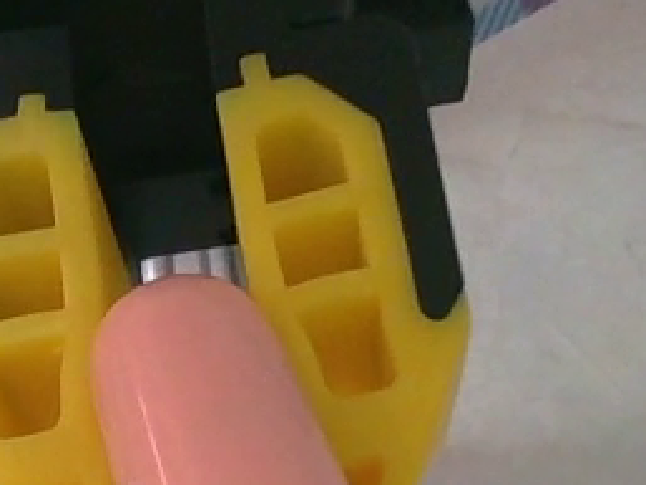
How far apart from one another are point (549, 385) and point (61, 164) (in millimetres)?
420

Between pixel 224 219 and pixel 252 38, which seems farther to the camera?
pixel 224 219

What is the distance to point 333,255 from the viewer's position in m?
0.120

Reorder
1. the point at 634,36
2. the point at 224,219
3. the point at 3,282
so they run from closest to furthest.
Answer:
the point at 3,282 → the point at 224,219 → the point at 634,36

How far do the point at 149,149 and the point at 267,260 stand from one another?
42 millimetres

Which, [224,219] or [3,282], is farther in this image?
[224,219]

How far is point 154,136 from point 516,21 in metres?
0.666

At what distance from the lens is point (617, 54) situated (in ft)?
2.089

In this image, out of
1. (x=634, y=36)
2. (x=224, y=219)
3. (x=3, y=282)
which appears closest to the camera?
(x=3, y=282)

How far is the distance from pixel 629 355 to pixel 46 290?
16.59 inches

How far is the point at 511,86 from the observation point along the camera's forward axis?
66.5 cm

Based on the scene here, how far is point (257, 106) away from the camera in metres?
0.122

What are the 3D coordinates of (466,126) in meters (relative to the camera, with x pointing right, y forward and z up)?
(0.092, 0.664, 0.075)

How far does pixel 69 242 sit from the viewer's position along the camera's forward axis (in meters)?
0.116

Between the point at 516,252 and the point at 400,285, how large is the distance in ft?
1.532

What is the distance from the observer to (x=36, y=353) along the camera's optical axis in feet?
0.372

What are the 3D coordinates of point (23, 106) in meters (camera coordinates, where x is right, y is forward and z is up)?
(-0.037, 0.121, 0.017)

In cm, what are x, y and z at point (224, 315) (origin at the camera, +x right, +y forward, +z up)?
(-1.0, 10.1, -0.7)

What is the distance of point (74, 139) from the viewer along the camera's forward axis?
119 millimetres

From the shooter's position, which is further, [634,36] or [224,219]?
[634,36]

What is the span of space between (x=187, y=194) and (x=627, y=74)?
519 millimetres

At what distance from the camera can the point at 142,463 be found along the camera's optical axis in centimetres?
9.0

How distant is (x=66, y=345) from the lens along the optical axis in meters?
0.113
